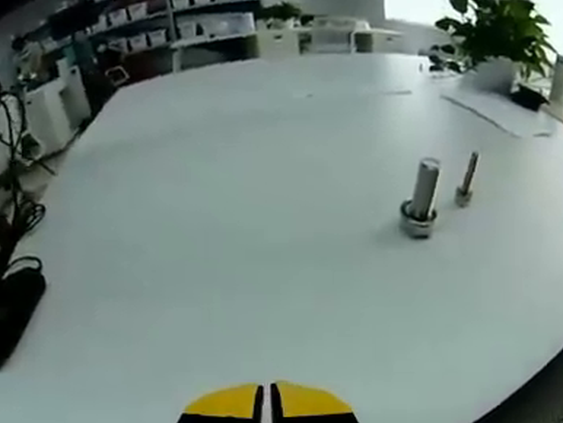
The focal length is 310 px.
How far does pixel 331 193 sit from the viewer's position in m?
0.316

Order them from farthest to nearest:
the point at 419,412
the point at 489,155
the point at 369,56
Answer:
the point at 369,56 > the point at 489,155 > the point at 419,412

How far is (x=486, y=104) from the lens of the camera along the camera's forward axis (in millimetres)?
610

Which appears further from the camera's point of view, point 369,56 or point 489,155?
point 369,56

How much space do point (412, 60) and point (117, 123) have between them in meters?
1.079

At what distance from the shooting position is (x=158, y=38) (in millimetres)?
4111

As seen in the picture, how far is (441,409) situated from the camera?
0.456 ft

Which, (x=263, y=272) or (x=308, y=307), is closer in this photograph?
(x=308, y=307)

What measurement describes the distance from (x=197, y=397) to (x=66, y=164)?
0.505 meters

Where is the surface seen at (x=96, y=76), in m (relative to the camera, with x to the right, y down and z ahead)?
(-2.389, -1.886, 3.290)

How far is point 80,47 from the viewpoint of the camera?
9.357 feet

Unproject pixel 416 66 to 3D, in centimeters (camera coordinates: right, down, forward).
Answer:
(48.6, -53.0, 94.4)

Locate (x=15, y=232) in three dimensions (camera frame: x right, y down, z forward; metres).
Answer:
(-0.356, 0.016, 0.299)

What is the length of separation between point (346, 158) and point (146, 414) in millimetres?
342

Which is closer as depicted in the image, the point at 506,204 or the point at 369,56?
the point at 506,204

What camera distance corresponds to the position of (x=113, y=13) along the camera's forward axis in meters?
3.725

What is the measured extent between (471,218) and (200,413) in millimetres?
305

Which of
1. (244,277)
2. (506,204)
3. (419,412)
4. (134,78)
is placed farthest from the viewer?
(134,78)

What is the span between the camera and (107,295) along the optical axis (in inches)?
8.72

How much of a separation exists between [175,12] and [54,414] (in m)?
5.347

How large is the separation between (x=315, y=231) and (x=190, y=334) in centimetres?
13.8

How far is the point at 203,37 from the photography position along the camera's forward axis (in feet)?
8.620

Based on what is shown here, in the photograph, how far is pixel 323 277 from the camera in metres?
0.229
